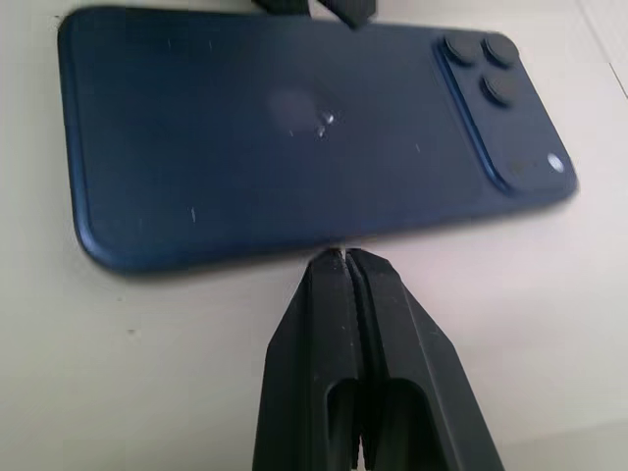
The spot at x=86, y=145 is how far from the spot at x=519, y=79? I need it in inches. around 5.9 in
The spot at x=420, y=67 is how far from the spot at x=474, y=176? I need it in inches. around 1.7 in
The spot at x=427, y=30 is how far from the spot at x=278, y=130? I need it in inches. around 3.2 in
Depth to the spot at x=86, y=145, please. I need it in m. around 0.089 m
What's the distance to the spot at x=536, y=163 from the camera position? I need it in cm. around 13.4 cm
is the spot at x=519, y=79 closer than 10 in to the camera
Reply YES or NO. YES
